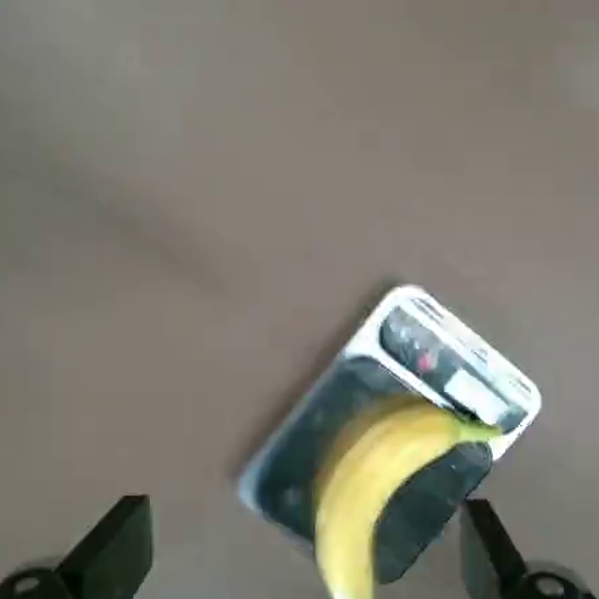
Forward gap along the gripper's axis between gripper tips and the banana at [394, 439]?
The banana at [394, 439] is 18.3 cm ahead.
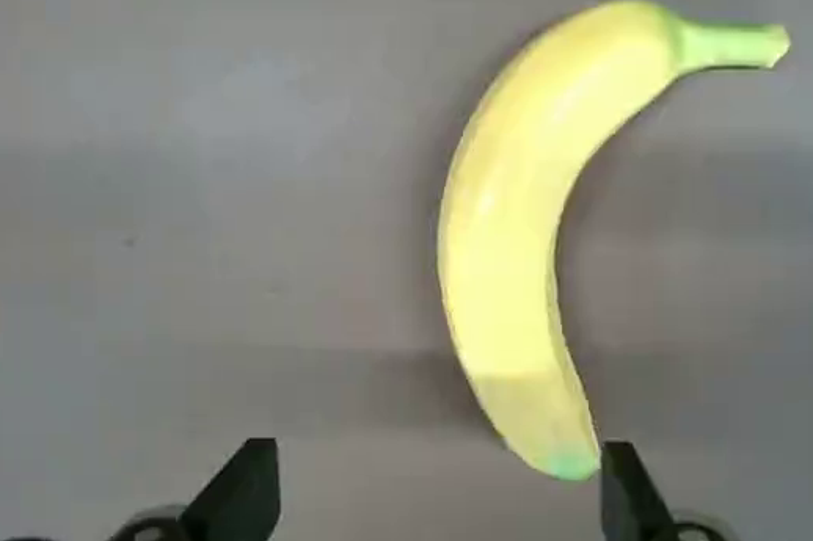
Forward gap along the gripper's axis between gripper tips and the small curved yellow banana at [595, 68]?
The small curved yellow banana at [595, 68] is 4.3 cm ahead.
